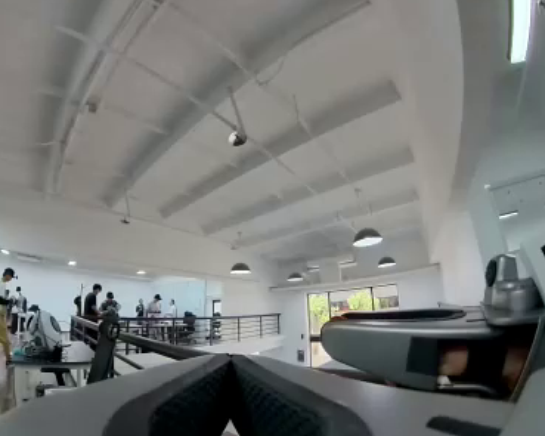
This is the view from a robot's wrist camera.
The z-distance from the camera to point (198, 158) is 374 centimetres.
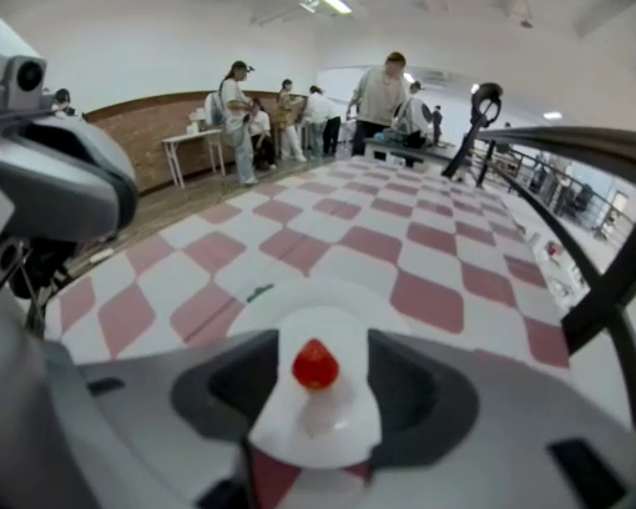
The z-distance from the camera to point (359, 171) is 55 centimetres.
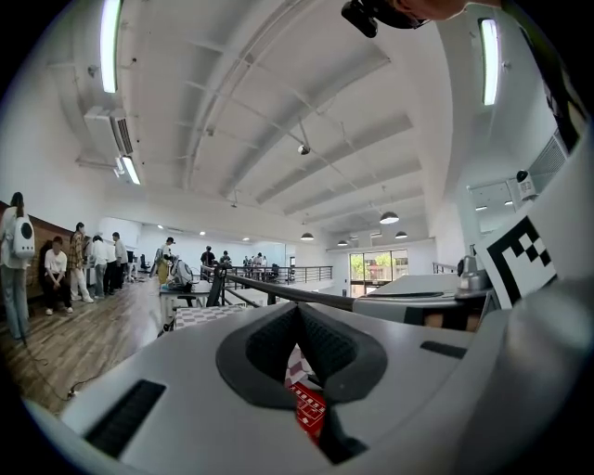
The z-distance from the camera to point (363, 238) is 622 centimetres.
